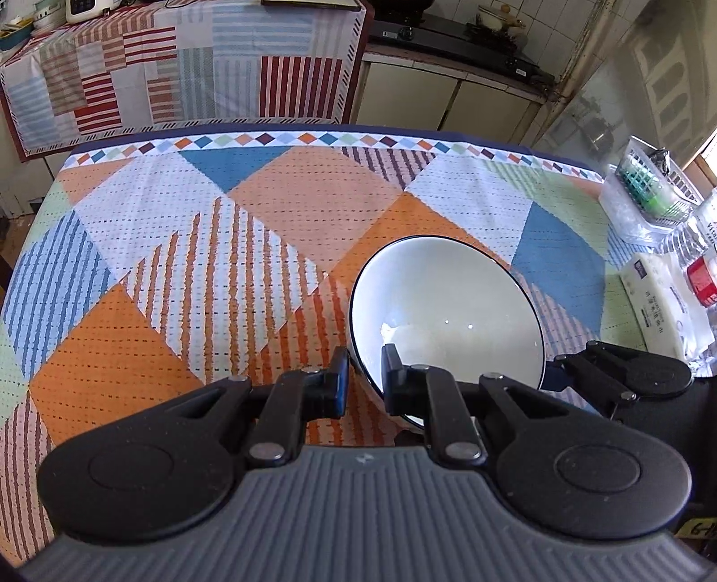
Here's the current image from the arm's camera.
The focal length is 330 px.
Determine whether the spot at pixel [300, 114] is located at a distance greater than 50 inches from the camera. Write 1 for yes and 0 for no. 0
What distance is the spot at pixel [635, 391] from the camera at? The depth at the spot at pixel [635, 391] is 4.6 inches.
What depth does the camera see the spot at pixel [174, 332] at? The range from the camera to the spot at pixel [174, 332] is 8.0 inches.
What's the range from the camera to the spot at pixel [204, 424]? The depth at the spot at pixel [204, 424] is 2.6 inches.
